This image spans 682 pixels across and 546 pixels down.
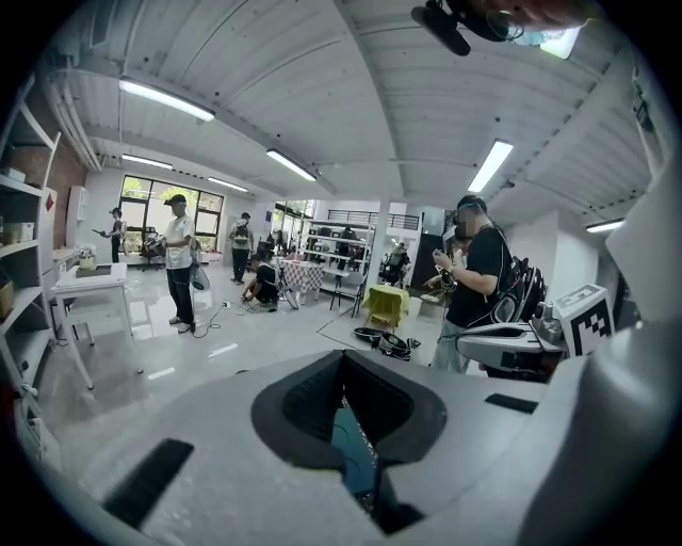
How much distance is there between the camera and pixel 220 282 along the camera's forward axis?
11.154 feet

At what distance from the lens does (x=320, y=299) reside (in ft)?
11.72

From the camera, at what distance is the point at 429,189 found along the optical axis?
3.07 metres

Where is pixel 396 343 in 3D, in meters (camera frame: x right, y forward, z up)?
(0.787, 2.092, -1.013)

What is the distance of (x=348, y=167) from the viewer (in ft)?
9.69

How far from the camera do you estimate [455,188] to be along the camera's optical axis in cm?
268.6

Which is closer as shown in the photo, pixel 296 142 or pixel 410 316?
pixel 296 142

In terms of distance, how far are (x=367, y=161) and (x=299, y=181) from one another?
7.258 feet

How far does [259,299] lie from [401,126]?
3.42 metres

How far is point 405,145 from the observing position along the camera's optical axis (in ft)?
6.44

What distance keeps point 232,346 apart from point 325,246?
10.293 ft

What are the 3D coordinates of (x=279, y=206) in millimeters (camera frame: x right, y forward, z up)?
(-2159, 5245, 2321)

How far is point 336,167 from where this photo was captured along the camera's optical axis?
119.64 inches

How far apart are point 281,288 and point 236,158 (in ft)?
10.14

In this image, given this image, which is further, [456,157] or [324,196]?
[324,196]

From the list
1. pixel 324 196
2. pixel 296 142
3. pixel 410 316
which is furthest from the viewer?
pixel 324 196

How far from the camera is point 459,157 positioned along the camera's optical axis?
71.23 inches

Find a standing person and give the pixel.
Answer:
(477,276)
